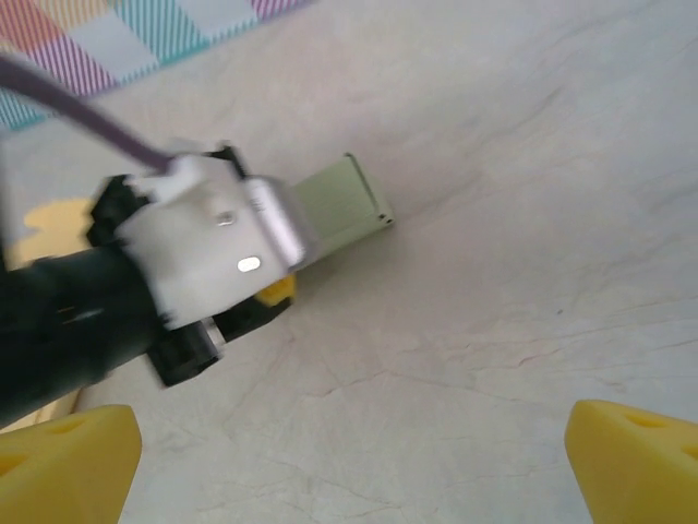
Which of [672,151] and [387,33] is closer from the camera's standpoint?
[672,151]

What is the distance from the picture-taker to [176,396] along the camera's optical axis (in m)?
0.37

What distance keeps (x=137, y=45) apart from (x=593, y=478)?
728mm

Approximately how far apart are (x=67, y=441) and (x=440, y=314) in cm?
26.3

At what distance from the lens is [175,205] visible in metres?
0.17

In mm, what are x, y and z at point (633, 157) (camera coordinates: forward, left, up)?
(299, -204, 75)

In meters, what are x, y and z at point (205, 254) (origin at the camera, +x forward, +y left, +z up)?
(0.177, 0.057, 0.004)

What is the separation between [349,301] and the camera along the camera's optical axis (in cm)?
34.2

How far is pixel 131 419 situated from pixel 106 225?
0.482 feet

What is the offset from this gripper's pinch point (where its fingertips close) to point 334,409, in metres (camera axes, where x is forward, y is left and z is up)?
(0.219, 0.009, -0.071)

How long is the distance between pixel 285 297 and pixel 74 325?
0.12 meters

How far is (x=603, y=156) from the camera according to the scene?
0.31 m

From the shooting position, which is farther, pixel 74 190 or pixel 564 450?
pixel 74 190

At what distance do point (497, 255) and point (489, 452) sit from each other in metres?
0.13

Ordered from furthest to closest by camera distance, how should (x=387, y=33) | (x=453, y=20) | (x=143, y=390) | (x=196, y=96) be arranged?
(x=196, y=96)
(x=387, y=33)
(x=453, y=20)
(x=143, y=390)

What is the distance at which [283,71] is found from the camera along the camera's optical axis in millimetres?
494

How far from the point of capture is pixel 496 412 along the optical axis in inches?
10.63

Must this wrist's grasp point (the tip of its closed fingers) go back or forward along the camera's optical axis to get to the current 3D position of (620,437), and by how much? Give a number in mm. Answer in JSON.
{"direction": "back", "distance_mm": 17}

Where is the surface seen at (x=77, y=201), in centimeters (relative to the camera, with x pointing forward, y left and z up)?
(55.0, 34.4, 8.0)

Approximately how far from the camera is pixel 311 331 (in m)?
0.34

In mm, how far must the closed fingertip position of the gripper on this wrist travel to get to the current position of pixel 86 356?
130

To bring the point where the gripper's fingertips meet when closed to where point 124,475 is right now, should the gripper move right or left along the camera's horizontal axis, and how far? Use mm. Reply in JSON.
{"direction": "left", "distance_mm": 48}

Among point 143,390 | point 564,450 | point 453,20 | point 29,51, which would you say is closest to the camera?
point 564,450

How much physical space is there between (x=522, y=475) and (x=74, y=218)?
560 mm

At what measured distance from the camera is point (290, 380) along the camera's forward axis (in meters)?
0.34

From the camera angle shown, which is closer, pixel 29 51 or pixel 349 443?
pixel 349 443

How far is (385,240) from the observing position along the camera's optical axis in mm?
351
